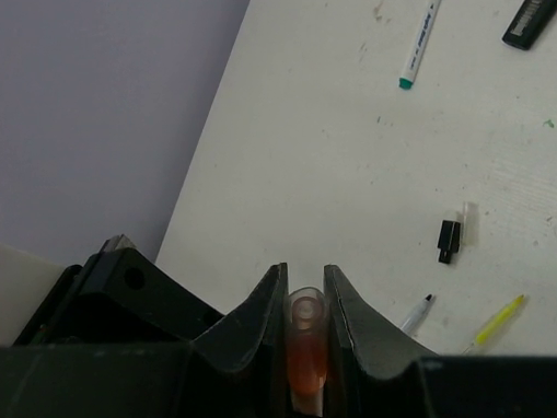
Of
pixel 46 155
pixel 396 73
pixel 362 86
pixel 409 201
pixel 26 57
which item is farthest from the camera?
pixel 46 155

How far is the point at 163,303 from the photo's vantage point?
0.503ft

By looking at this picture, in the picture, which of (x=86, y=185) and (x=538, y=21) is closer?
(x=538, y=21)

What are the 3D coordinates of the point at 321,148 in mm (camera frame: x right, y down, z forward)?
(48, -67, 474)

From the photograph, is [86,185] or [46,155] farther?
[86,185]

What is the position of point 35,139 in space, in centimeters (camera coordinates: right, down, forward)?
(-33.8, -9.7, 62.1)

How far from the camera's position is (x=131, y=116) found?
68.0 cm

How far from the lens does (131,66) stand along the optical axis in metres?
0.658

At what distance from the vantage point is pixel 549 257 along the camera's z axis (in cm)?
27.3

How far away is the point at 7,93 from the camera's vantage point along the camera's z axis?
0.586 meters

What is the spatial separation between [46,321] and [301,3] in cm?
53.0

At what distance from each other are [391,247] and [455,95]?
5.58 inches

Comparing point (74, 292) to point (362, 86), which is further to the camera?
point (362, 86)

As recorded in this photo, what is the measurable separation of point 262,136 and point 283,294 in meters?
0.469

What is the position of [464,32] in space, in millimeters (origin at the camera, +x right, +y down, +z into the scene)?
(162, -154, 359)

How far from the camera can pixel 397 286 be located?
361 millimetres

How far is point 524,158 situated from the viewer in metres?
0.298

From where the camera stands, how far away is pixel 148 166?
0.718m

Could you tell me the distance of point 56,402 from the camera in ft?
0.106

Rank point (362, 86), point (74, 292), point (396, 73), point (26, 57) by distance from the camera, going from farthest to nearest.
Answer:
point (26, 57), point (362, 86), point (396, 73), point (74, 292)

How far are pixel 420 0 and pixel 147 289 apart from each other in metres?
0.390

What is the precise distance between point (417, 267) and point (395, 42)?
0.746ft

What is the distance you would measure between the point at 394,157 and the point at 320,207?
0.100m
